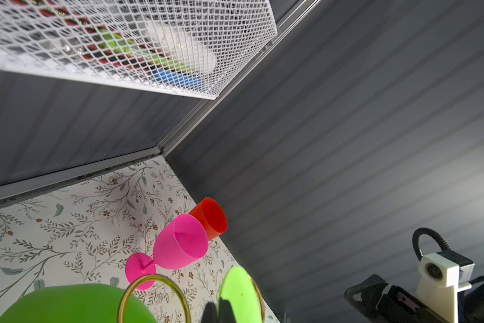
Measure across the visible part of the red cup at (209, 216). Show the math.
Physical span ≈ 8.2 cm
Opposite edges: (199, 202), (222, 233)
Span in pixels = √((222 - 199)² + (233 - 202)²) = 39 px
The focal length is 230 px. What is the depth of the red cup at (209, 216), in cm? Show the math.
Distance = focal length · physical span / span in pixels = 230 · 8.2 / 39 = 48.4 cm
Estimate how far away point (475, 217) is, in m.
0.58
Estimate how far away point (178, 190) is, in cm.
73.8
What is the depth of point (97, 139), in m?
0.49
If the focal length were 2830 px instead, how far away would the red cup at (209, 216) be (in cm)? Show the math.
Distance = focal length · physical span / span in pixels = 2830 · 8.2 / 39 = 595.0 cm
